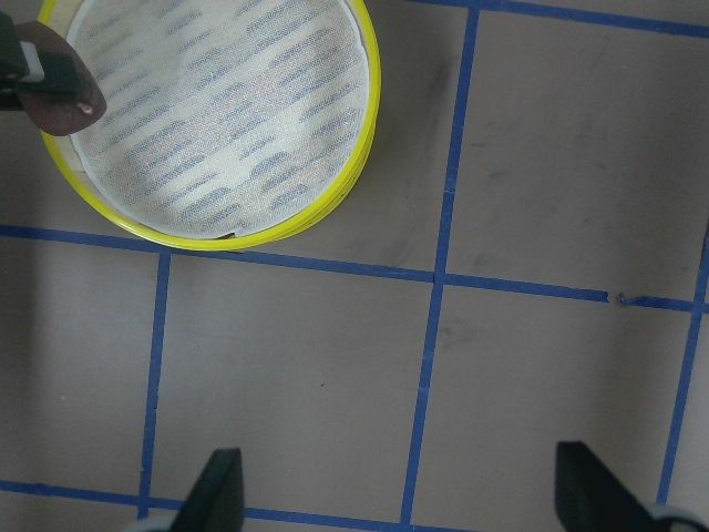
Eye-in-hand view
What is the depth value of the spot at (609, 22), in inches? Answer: 17.3
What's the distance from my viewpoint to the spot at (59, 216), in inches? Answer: 17.8
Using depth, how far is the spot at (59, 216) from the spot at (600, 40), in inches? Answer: 19.5
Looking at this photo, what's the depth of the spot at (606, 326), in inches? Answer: 18.4
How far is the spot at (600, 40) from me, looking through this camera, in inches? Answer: 17.4
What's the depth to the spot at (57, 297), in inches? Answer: 18.1
